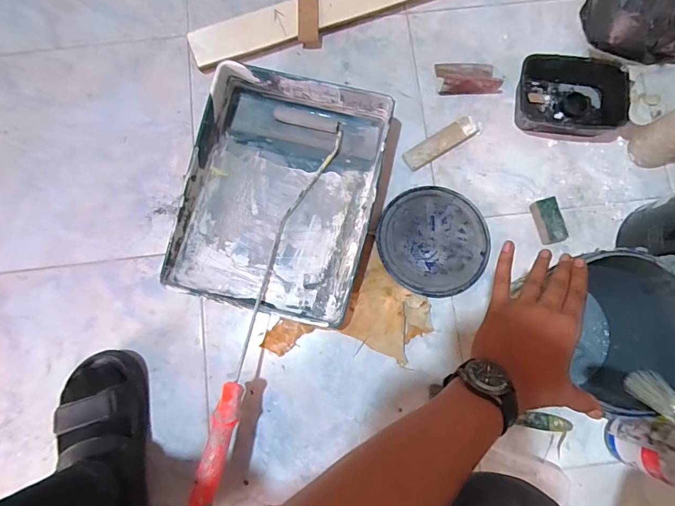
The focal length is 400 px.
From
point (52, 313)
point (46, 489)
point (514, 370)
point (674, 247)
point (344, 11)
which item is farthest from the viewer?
point (344, 11)

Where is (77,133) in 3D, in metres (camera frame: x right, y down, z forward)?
(-0.422, -0.194, 0.667)

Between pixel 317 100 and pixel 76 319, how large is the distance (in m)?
0.510

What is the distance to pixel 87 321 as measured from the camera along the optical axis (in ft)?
2.030

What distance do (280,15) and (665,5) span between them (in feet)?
2.017

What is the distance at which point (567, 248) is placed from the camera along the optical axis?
0.639 meters

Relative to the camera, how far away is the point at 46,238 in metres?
0.682

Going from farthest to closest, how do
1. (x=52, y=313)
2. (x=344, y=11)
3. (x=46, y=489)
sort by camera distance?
(x=344, y=11) → (x=52, y=313) → (x=46, y=489)

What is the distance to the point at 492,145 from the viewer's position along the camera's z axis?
682 mm

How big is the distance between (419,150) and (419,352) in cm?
33.0

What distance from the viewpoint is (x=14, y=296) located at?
65.5 cm

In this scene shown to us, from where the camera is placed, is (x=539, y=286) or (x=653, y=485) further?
(x=653, y=485)

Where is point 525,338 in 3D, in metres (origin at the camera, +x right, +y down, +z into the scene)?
(0.181, 0.083, 0.378)

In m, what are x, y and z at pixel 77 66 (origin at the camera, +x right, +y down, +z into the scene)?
(-0.443, -0.317, 0.702)

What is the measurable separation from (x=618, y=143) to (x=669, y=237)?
206 mm

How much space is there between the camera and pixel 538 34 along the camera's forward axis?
2.340ft

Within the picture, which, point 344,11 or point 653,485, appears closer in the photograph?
point 653,485

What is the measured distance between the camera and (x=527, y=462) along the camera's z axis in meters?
0.574

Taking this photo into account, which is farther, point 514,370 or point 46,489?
point 46,489

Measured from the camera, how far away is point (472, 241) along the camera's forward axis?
634mm

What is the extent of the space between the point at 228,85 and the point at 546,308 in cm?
56.8

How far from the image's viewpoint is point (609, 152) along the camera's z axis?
2.184 feet

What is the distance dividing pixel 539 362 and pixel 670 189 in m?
0.507
